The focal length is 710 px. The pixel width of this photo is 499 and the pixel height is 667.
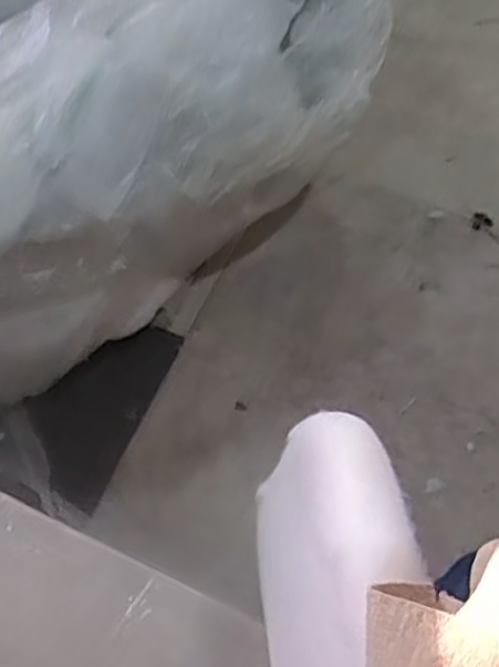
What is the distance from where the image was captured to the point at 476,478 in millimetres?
1361

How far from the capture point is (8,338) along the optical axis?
1258 millimetres

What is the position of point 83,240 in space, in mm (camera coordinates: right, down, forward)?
(-262, -143, 1149)

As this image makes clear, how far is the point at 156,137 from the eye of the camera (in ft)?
3.691

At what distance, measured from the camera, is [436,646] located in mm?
305

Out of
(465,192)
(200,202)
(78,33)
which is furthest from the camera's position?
(465,192)

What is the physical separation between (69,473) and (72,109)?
2.265 feet

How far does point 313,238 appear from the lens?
157.0 centimetres

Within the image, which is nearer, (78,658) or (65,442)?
(78,658)

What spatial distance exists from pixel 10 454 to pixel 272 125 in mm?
821

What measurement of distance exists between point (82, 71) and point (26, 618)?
2.571 ft

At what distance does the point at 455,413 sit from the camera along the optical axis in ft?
4.589

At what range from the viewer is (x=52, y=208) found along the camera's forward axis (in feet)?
3.604

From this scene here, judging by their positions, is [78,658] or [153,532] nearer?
[78,658]

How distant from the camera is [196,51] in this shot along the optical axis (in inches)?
49.61

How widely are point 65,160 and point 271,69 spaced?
15.54 inches

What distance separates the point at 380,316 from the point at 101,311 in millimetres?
580

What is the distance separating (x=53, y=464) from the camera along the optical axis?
4.572ft

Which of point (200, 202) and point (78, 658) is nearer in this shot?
point (78, 658)

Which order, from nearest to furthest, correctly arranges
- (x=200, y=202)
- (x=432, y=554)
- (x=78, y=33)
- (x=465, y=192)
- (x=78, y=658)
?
1. (x=78, y=658)
2. (x=78, y=33)
3. (x=200, y=202)
4. (x=432, y=554)
5. (x=465, y=192)

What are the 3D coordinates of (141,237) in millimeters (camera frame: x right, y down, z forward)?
(-180, -156, 1208)

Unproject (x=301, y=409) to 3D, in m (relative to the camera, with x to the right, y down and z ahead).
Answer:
(0.106, 0.157, 1.420)

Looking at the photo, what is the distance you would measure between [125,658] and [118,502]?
2.803ft
